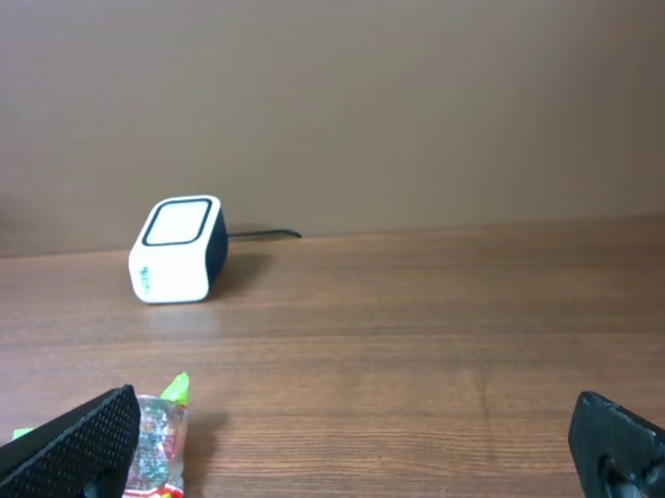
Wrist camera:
How far back from the lens is the spot at pixel (x=485, y=39), in mm? Tell me briefly.
That's 502 mm.
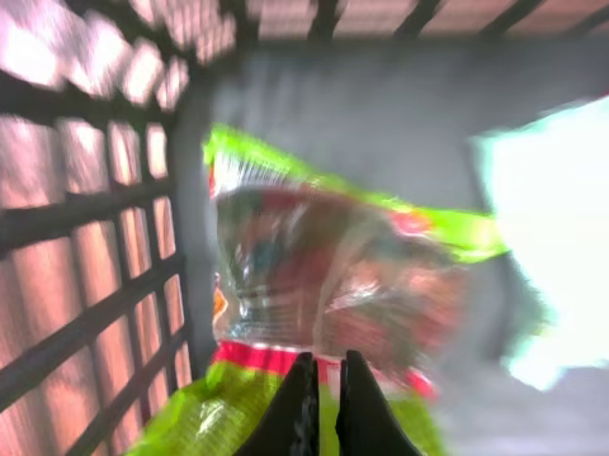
How far back from the lens is the spot at pixel (x=552, y=299), in mm? Tell me briefly.
That's 164 mm.
